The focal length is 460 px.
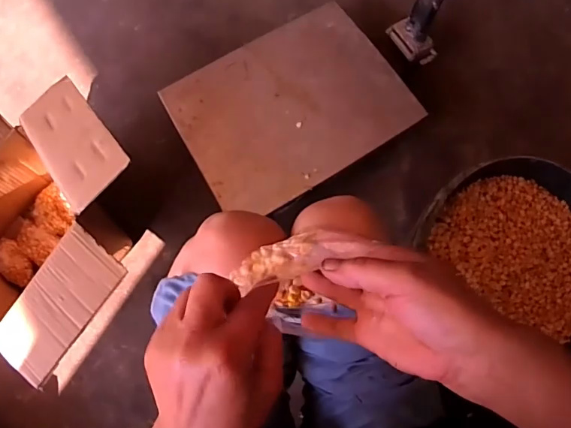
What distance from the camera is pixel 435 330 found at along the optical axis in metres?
0.260

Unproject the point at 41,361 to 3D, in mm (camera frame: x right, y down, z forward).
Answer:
(-354, 241, 605)

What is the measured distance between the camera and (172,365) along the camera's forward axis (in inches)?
10.67

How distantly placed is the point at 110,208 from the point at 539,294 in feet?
2.722

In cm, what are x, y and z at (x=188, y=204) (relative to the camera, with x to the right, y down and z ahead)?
(-19.5, -1.8, 92.9)

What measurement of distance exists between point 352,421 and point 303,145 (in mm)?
512

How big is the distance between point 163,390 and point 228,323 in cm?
6.4

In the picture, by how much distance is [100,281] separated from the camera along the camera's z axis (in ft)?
2.046

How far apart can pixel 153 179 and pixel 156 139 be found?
0.085 metres

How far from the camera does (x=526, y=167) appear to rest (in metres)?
0.595

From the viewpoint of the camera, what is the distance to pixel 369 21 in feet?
3.333

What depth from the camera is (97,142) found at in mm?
670

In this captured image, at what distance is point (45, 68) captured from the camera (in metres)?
0.971

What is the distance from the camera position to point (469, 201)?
0.614 metres

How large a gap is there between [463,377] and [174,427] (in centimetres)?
18.1

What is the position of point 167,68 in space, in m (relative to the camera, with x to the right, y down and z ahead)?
(-0.266, -0.324, 0.984)

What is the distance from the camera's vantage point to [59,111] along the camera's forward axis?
69.6cm
